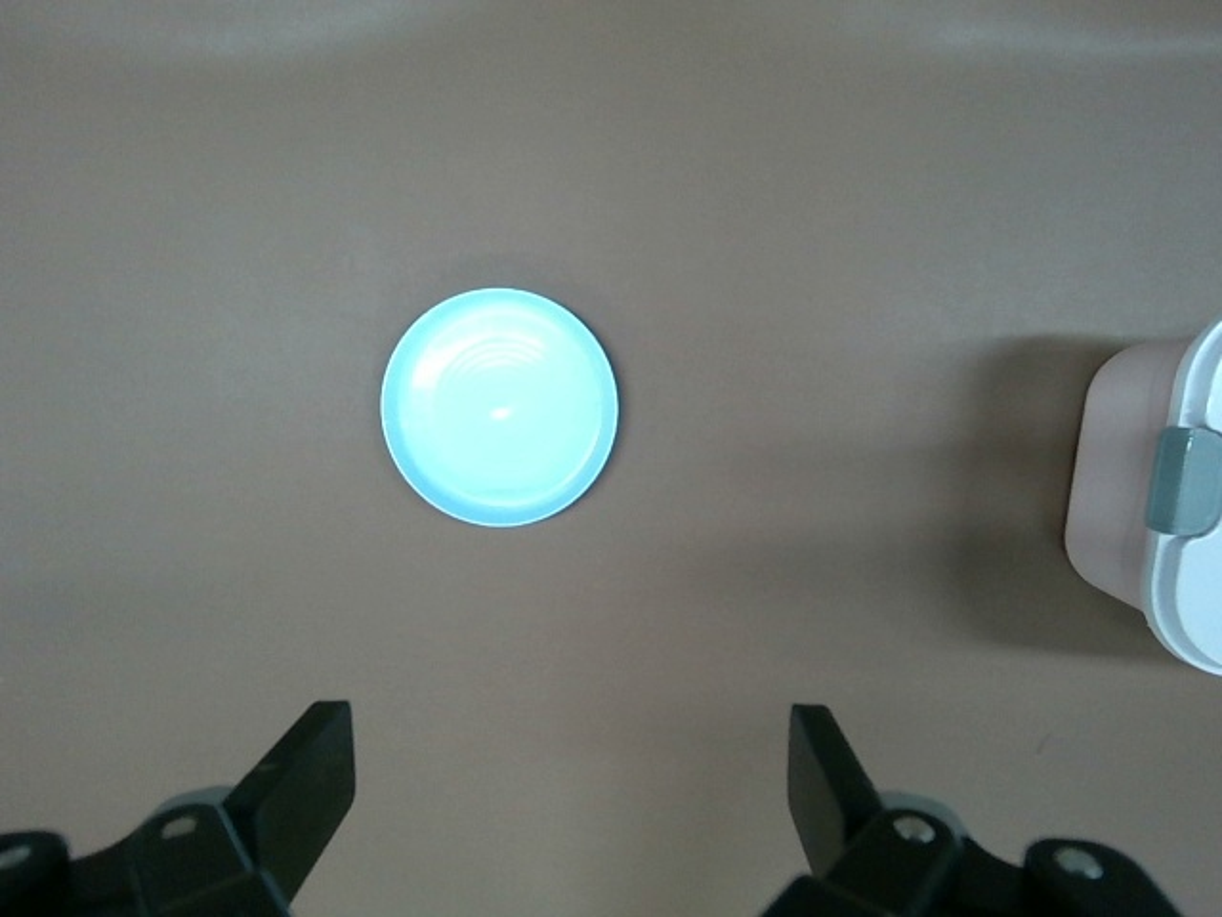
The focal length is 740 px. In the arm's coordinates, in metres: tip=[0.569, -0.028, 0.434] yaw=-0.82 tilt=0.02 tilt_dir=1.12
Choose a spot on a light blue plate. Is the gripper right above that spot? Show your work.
Light blue plate: pixel (499, 386)
Spot straight below the gripper: (610, 508)
Error right in the picture ≈ -0.086 m
Error up in the picture ≈ 0.100 m
Picture right, in the arm's axes = (cos(yaw), sin(yaw)) = (cos(-0.82), sin(-0.82)) = (0.682, -0.731)
Picture up, in the arm's axes = (-sin(yaw), cos(yaw)) = (0.731, 0.682)
Move = error right · picture right + error up · picture up = -0.086 · (0.682, -0.731) + 0.100 · (0.731, 0.682) = (0.014, 0.131) m
New position = tip + move = (0.569, -0.028) + (0.014, 0.131) = (0.583, 0.103) m
Distance to move = √(0.014² + 0.131²) = 0.132 m
Lined up (within 0.02 m)? 0.132 ≥ 0.02, so no
